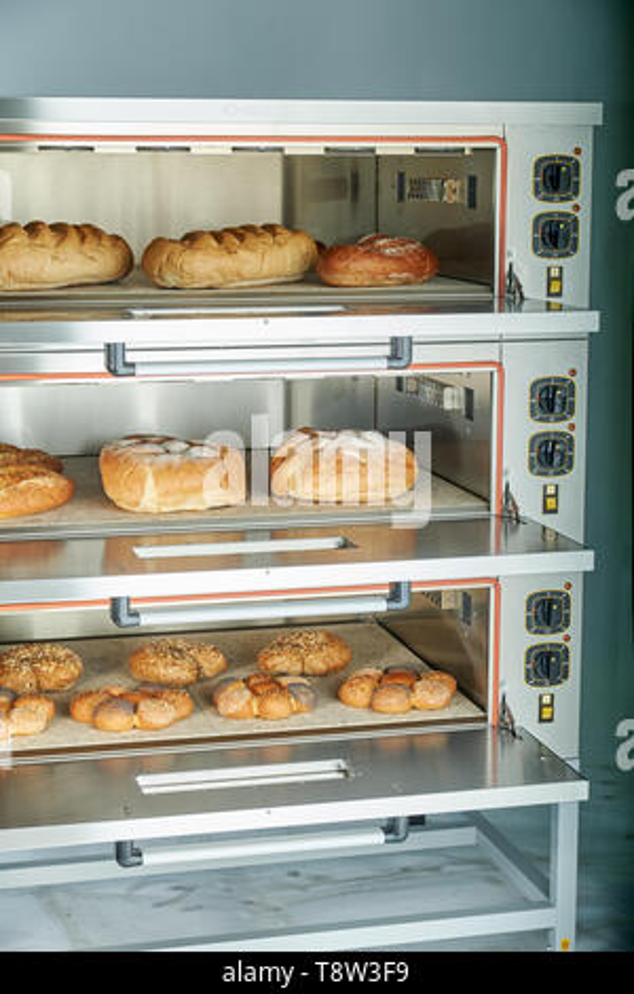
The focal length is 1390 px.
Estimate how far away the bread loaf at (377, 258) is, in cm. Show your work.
Edge pixels: (316, 261), (437, 261)
Physical size: about 21.8 cm
Size in the image = 437 - 316 = 121 px
Depth = focal length * physical size / size in the image = 1390 * 21.8 / 121 = 250.4 cm
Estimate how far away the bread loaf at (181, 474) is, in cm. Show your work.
Edge pixels: (99, 472), (246, 472)
Physical size: about 25.4 cm
Size in the image = 246 - 99 = 147 px
Depth = focal length * physical size / size in the image = 1390 * 25.4 / 147 = 240.2 cm
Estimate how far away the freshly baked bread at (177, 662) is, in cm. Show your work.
Edge pixels: (128, 662), (227, 662)
Physical size: about 18.7 cm
Size in the image = 227 - 128 = 99 px
Depth = focal length * physical size / size in the image = 1390 * 18.7 / 99 = 262.6 cm
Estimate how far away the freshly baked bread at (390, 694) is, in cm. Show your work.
Edge pixels: (337, 691), (457, 691)
Physical size: about 21.9 cm
Size in the image = 457 - 337 = 120 px
Depth = focal length * physical size / size in the image = 1390 * 21.9 / 120 = 253.7 cm
